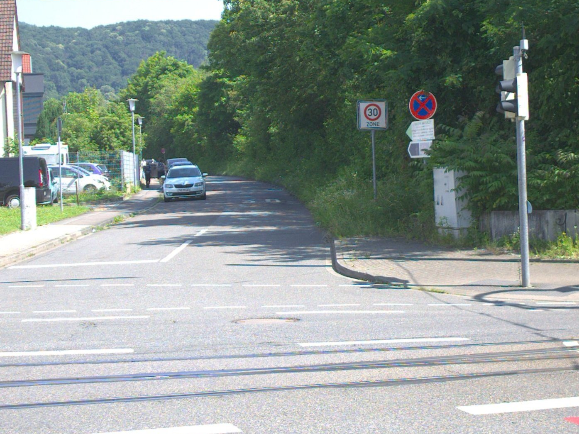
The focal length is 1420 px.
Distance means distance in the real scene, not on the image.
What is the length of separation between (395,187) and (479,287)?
1201 centimetres

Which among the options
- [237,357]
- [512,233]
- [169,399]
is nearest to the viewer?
[169,399]

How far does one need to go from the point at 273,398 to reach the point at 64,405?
4.43ft

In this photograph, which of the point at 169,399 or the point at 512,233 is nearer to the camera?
the point at 169,399

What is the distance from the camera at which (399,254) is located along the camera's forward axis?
77.2ft

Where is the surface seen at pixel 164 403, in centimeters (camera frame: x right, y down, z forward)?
(-80, 119, 911)

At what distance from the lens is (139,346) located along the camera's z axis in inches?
507

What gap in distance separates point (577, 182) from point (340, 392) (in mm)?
15007

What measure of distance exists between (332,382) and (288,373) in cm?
59

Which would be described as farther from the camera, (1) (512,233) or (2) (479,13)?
(2) (479,13)

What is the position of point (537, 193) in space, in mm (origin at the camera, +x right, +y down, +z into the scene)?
(3429, -314, 19737)

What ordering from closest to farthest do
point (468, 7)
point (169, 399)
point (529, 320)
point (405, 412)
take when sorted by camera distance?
point (405, 412), point (169, 399), point (529, 320), point (468, 7)

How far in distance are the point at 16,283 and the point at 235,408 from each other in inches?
513

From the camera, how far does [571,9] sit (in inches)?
978

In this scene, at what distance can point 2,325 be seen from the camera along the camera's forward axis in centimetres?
1556

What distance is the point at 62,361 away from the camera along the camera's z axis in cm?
1158

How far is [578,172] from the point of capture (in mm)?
23684

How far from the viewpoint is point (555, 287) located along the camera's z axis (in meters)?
19.5

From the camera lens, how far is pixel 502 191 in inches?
949

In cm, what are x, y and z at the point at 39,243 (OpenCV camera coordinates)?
(-532, 57, 3016)

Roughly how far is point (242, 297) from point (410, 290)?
2.37 m

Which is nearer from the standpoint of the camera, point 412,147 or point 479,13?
point 479,13

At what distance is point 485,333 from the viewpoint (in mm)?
13535
